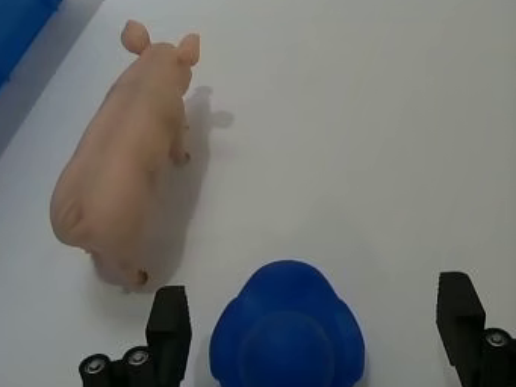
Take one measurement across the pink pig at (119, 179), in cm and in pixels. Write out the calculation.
Actual size ≈ 8.1 cm
Edge pixels: (92, 259), (167, 43)
Apparent size = √((167 - 92)² + (259 - 43)²) = 229 px
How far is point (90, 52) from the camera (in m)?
0.276
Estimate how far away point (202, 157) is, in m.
0.245
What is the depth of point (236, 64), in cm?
27.4
